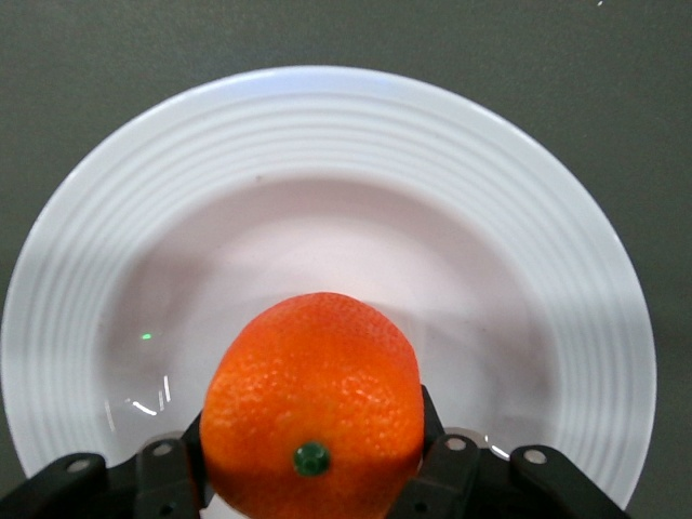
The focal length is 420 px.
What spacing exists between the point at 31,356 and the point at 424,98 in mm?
159

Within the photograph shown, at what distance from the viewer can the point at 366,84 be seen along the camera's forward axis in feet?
0.42

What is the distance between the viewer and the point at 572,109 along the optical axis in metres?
0.15

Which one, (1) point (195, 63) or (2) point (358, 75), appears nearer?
(2) point (358, 75)

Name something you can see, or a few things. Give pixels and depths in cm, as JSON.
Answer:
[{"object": "plate", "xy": [541, 215], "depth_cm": 13.6}]

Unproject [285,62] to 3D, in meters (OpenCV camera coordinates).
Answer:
(-0.023, -0.073, 0.150)

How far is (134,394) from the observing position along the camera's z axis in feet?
0.51

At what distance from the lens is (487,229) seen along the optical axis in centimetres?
14.0

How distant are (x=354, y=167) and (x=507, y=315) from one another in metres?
0.07

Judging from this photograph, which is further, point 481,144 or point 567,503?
point 481,144

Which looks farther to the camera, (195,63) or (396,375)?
(195,63)

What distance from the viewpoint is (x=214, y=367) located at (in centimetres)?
16.3

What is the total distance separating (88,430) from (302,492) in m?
0.10

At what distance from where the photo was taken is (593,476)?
14.6 cm

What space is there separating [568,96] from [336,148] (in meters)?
0.09

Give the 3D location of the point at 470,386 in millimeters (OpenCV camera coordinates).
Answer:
(47, 47, 161)

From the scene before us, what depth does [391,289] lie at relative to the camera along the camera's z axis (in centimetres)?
15.9

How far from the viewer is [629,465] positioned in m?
0.14
